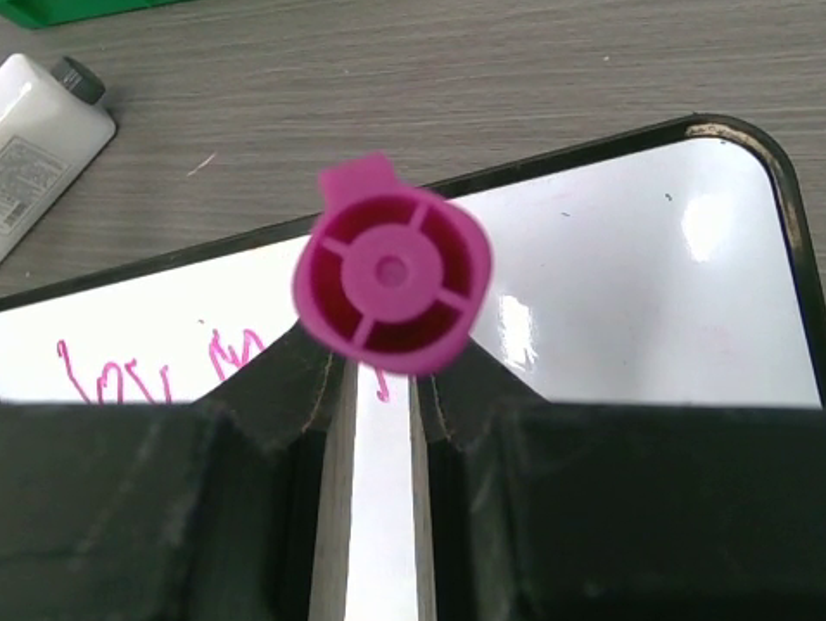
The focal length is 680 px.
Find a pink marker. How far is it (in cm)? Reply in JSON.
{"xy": [391, 275], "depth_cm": 6.5}
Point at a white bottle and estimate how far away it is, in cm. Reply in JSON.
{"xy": [31, 128], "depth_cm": 44.1}
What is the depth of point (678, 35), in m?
0.33
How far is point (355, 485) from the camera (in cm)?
21.6
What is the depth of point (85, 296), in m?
0.24
